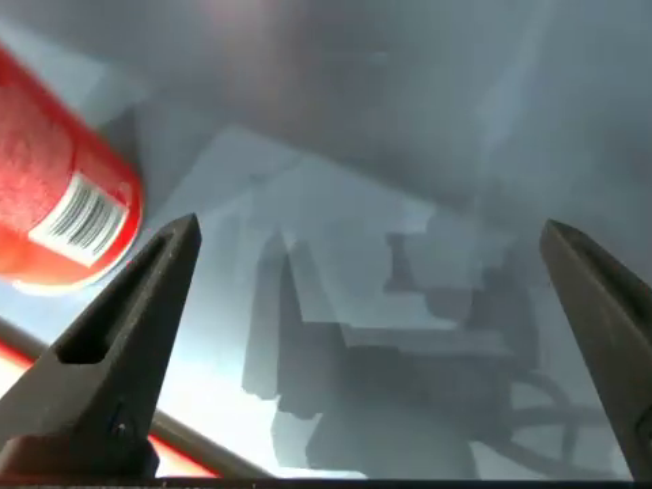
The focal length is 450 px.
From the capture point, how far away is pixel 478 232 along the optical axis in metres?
0.190

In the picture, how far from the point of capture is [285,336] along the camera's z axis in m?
0.179

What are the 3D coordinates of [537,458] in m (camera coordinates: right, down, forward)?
(0.078, 0.079, 0.158)

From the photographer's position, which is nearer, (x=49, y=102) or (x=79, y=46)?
(x=49, y=102)

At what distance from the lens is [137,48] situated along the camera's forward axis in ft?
0.782

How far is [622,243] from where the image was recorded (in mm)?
184

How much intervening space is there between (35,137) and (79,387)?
10.6cm

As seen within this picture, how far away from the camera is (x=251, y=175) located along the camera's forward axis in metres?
0.206

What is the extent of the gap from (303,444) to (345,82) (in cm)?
16.8

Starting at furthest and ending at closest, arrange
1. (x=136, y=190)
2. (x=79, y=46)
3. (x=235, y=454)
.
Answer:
(x=79, y=46) → (x=136, y=190) → (x=235, y=454)

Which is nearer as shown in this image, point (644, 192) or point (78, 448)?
point (78, 448)

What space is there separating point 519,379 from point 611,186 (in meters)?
0.099

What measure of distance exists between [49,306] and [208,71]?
135mm

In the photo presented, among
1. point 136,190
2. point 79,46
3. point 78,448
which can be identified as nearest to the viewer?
point 78,448

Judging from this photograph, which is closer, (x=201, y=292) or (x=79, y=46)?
(x=201, y=292)

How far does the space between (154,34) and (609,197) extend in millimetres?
244

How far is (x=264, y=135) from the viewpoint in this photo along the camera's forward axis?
0.701 feet

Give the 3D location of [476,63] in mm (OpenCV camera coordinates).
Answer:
(77, -92, 221)

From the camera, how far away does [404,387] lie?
0.170m

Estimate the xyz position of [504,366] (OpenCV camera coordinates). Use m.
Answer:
(0.071, 0.048, 0.170)

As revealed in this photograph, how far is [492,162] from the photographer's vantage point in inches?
7.92

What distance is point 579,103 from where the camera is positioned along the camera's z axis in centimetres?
20.9
